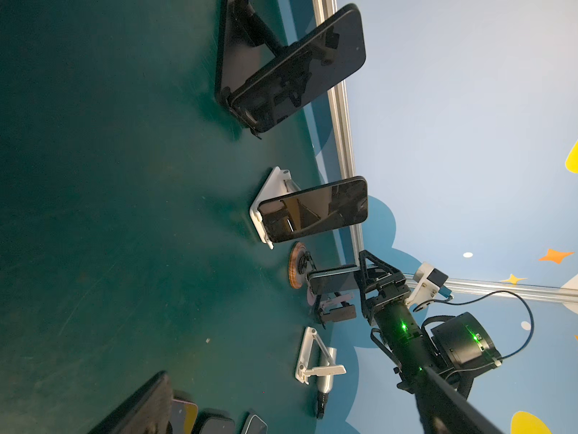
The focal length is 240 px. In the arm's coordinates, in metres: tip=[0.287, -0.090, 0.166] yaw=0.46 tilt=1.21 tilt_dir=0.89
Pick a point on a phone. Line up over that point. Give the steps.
Phone: at (329, 207)
Where the gripper would land: (62, 322)
Offset right in the image ≈ 0.225 m
Offset up in the image ≈ 0.075 m
Image right, in the arm's axes = (cos(yaw), sin(yaw)) = (cos(0.46), sin(0.46)) = (0.896, 0.444)
Image up, in the arm's axes = (-sin(yaw), cos(yaw)) = (-0.444, 0.896)
Move = offset right * image right + offset up * image up = 0.225 * (0.896, 0.444) + 0.075 * (-0.444, 0.896) = (0.168, 0.167) m
Target = tip + move = (0.287, -0.090) + (0.168, 0.167) = (0.455, 0.077) m
Distance to move = sqrt(0.168^2 + 0.167^2) = 0.237 m
Lined up to begin with (within 0.02 m)? 0.237 >= 0.02, so no
